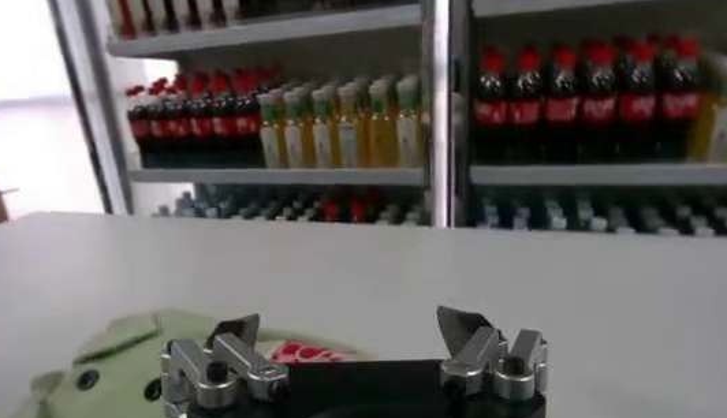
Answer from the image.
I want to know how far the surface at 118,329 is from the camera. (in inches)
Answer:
15.5 inches.
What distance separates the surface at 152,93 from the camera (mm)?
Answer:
1272 millimeters.
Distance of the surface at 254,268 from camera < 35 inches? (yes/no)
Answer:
Yes.
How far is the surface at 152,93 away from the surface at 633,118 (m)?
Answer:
1.204 meters.
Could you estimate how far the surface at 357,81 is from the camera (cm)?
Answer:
118.7 centimeters.
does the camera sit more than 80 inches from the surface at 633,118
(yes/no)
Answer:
No.
